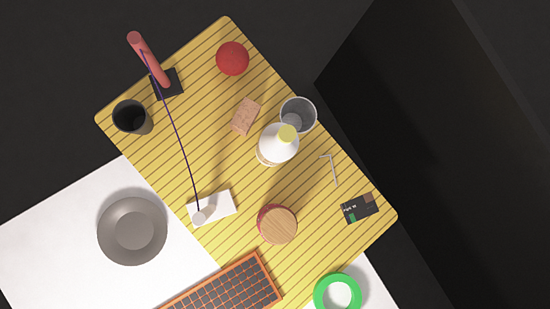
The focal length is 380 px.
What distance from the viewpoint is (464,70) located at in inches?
31.03

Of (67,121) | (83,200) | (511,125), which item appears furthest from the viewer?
(67,121)

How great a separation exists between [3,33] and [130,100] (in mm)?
1229

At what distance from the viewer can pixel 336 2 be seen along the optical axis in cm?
173.4

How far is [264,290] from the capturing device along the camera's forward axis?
0.862 metres

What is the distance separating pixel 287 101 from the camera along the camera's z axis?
31.96 inches

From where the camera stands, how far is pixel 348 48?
120.2 centimetres

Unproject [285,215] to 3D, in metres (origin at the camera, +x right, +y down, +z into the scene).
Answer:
(0.022, 0.127, 0.783)

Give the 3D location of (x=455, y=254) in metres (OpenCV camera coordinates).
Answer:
(0.645, 0.358, 1.340)

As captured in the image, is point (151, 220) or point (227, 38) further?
point (227, 38)

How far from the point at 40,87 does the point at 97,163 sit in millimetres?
397

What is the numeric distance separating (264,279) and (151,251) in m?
0.263

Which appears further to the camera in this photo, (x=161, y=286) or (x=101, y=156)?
(x=101, y=156)

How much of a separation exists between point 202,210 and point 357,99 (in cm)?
89.5

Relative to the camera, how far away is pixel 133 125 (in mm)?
874

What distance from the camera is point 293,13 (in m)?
1.709

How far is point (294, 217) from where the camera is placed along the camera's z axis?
2.574 feet
